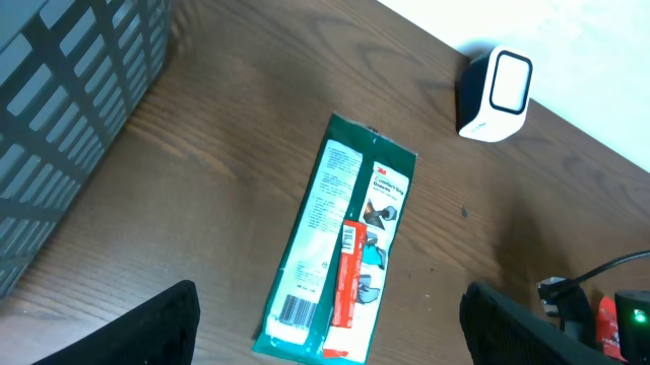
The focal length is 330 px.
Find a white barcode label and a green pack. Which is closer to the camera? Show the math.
White barcode label: at (299, 308), depth ≈ 36.7 cm
Green pack: at (364, 167), depth ≈ 43.5 cm
Compare the depths: 36.7 < 43.5
Closer: white barcode label
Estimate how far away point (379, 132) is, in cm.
46.6
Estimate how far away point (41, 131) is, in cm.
19.5
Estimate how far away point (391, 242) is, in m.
0.428
